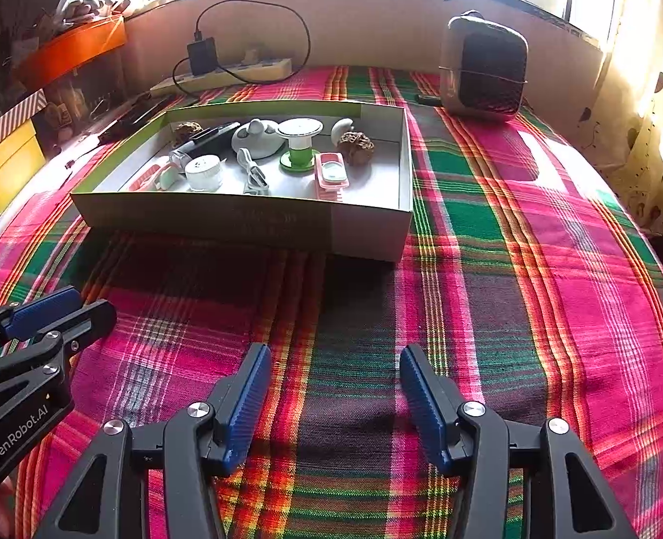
By my estimate, point (87, 239) is 18 cm from the camera.
By my estimate, point (383, 137) is 25 cm from the camera.
By my estimate, point (105, 400) is 11 cm from the camera.
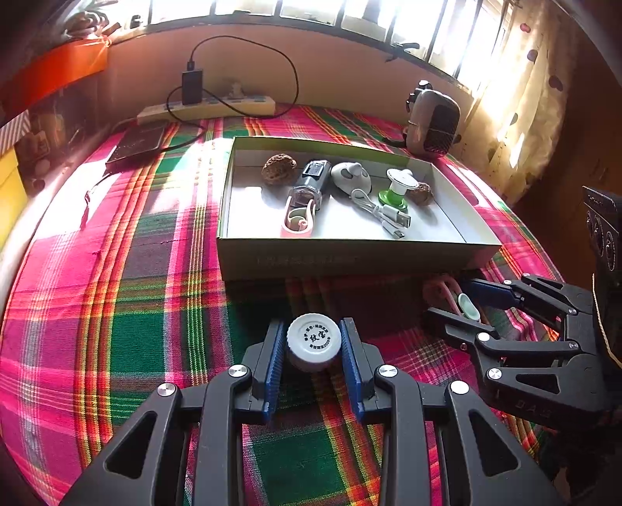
By my estimate, point (213, 81) is 37 cm from the camera.
By my estimate, point (331, 443) is 9 cm from the camera.
By my estimate, point (133, 247) is 14 cm from the camera.
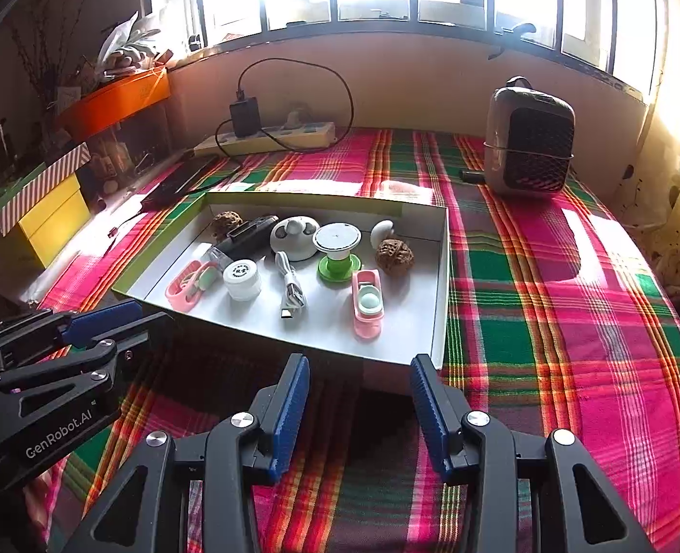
By my estimate, point (254, 137) is 46 cm from the camera.
By my estimate, point (195, 516) is 11 cm from the camera.
By my estimate, point (375, 267) is 23 cm from the camera.
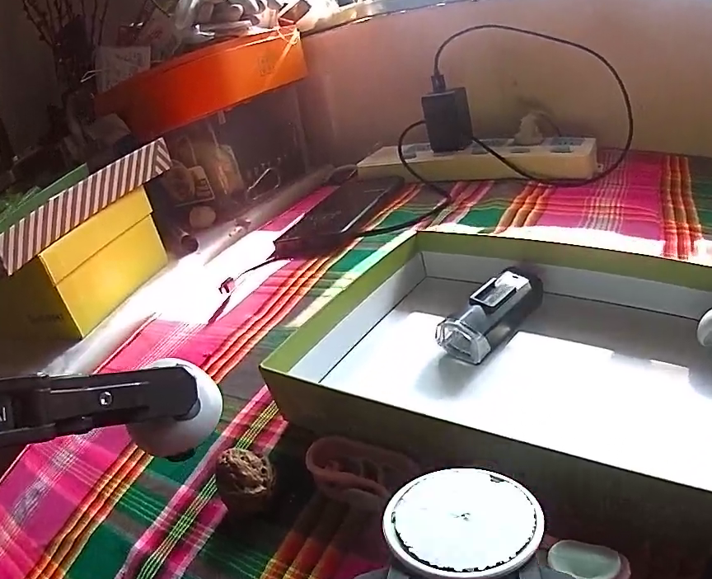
By my estimate, point (534, 470) is 16 cm from the camera.
By my estimate, point (204, 354) is 34 cm from the camera.
By my estimate, point (469, 443) is 17 cm from the camera.
